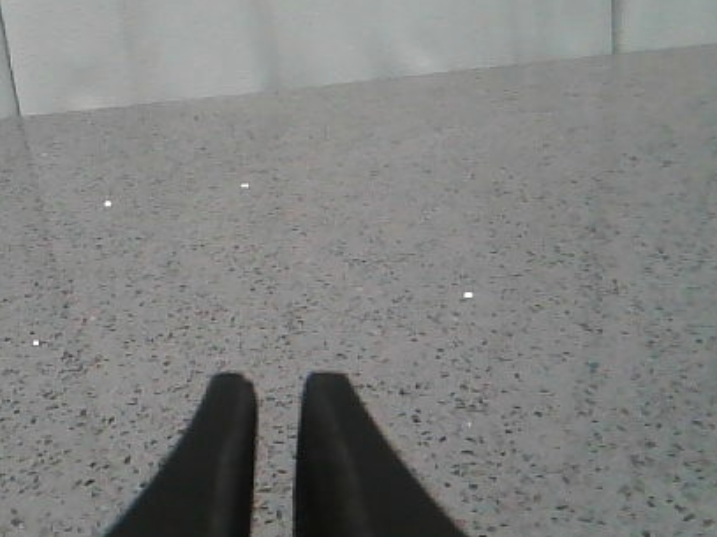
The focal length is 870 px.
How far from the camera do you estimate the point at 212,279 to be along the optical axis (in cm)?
36.8

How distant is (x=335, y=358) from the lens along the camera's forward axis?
0.308 meters

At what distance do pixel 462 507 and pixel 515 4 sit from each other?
0.463 m

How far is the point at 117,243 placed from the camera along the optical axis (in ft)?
1.334

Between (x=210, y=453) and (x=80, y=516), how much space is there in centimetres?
17.3

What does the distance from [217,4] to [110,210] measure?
0.216 m

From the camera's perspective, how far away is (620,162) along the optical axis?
45.8cm

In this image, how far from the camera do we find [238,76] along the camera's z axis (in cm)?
61.7

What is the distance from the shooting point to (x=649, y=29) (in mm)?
645

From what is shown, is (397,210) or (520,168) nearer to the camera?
(397,210)

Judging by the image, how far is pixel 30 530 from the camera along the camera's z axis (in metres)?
0.240

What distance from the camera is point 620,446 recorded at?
26.2 centimetres

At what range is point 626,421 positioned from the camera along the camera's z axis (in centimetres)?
27.1

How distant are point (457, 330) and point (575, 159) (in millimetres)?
184

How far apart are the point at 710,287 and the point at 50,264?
0.903 feet

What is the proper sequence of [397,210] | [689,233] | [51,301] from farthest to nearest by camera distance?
[397,210] → [689,233] → [51,301]

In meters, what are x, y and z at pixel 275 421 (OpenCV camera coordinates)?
(-0.026, 0.048, 0.278)

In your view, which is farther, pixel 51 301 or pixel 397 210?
pixel 397 210

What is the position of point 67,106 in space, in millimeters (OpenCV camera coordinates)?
(-211, -117, 610)

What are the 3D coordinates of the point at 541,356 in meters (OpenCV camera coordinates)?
(0.061, 0.029, 0.304)

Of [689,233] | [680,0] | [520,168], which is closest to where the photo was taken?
[689,233]

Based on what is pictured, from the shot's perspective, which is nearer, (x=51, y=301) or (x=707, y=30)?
(x=51, y=301)

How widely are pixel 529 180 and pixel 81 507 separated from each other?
0.924ft
